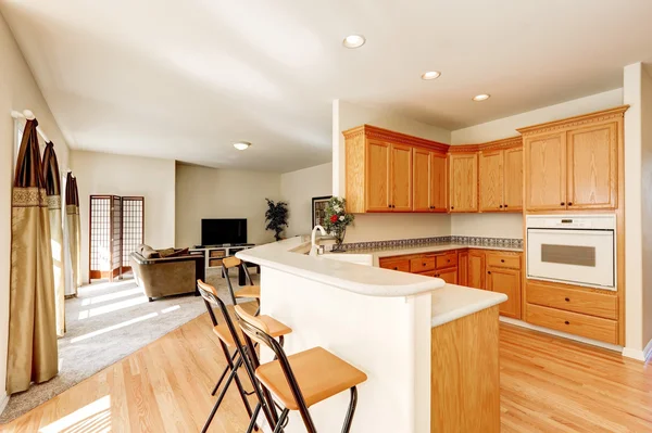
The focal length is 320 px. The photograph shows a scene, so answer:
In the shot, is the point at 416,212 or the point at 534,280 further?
the point at 416,212

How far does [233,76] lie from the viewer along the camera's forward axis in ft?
10.3

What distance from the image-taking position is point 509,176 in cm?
425

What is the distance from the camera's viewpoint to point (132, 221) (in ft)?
22.8

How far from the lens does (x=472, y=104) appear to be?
13.1ft

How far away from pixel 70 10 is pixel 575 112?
5013mm

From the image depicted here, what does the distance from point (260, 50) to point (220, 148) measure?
13.1 feet

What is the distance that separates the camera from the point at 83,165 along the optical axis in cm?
652

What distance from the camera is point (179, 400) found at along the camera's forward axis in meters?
2.34

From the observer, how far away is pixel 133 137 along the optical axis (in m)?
5.41

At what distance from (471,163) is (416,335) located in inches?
158

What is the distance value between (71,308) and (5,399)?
9.41 ft

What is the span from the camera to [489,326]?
1.53 meters

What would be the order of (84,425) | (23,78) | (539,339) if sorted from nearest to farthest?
(84,425) < (23,78) < (539,339)

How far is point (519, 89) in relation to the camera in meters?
3.53

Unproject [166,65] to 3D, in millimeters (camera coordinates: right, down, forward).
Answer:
(-1444, -1370, 2904)

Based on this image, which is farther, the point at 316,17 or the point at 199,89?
the point at 199,89

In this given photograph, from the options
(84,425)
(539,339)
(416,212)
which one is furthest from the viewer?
(416,212)

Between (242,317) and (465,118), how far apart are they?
443 cm

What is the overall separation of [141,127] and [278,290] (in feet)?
13.7

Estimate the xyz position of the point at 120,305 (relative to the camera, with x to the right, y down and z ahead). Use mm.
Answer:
(-3138, 1358, 4879)

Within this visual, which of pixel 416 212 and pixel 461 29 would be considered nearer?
pixel 461 29

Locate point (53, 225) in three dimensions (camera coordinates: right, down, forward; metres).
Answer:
(-2.85, 0.09, 3.36)
